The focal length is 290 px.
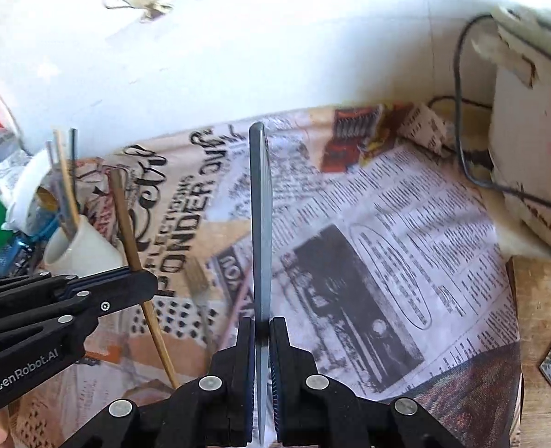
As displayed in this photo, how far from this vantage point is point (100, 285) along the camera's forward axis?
12.7 cm

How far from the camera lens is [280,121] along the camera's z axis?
15.17 inches

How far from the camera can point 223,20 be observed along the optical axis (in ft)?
0.99

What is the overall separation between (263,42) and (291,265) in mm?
289

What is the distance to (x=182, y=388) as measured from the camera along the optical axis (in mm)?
68

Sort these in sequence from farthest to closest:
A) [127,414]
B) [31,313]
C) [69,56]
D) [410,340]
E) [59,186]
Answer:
1. [69,56]
2. [59,186]
3. [410,340]
4. [31,313]
5. [127,414]

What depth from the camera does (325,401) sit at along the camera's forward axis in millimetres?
66

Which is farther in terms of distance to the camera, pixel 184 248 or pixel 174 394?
pixel 184 248

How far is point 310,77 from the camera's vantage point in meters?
0.36

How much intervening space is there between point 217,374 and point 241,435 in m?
0.02

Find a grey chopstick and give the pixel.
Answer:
(260, 228)

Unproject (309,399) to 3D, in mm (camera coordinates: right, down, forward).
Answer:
(10, 48, 68)

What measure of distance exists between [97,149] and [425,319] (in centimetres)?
63.1

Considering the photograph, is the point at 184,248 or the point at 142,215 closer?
the point at 184,248

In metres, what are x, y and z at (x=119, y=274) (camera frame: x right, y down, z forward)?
(-0.091, 0.028, 0.147)

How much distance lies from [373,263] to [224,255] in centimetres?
16.8

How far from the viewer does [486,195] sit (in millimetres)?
276

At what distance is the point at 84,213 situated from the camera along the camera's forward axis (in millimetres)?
512
